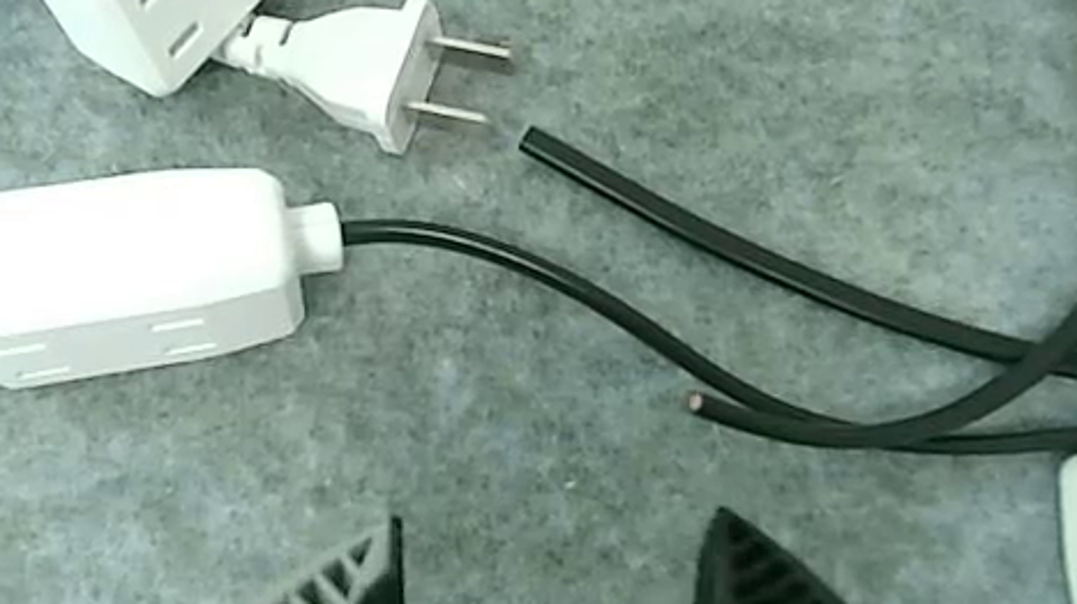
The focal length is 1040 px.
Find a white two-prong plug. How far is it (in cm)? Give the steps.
Pixel: (365, 61)
Endpoints: (336, 118), (395, 9)
Size in pixels = √((395 - 336)² + (118 - 9)²) = 124 px
True size ≈ 2.1 cm
Distance from the camera = focal length × true size / size in pixels = 1040 × 2.1 / 124 = 17.6 cm
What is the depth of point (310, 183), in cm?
18.1
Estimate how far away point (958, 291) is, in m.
0.18
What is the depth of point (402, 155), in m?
0.18
